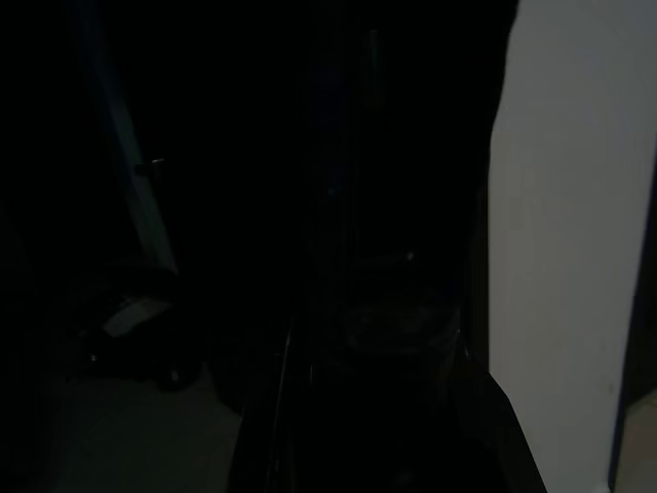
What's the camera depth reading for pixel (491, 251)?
About 53.4 cm.
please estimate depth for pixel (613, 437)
83.9 cm from the camera.
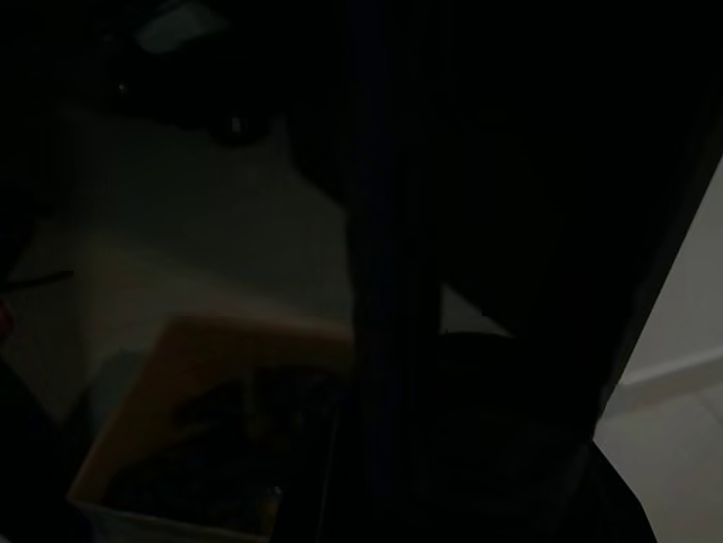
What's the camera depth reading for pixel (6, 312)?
About 107.8 cm.
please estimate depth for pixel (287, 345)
83.9 cm from the camera.
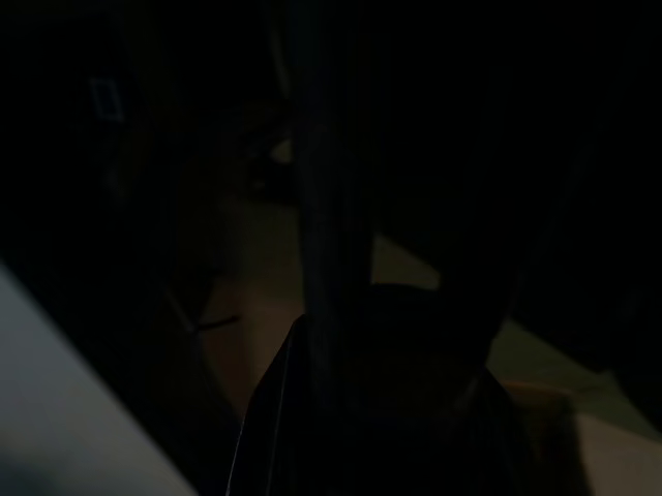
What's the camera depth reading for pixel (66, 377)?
About 35.5 cm.
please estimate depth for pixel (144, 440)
42.5 cm from the camera.
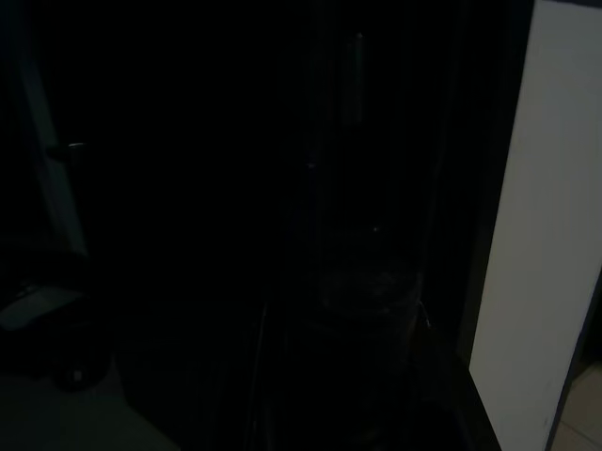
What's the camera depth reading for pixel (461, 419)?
About 6.1 cm.
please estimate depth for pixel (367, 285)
6.6 cm from the camera.
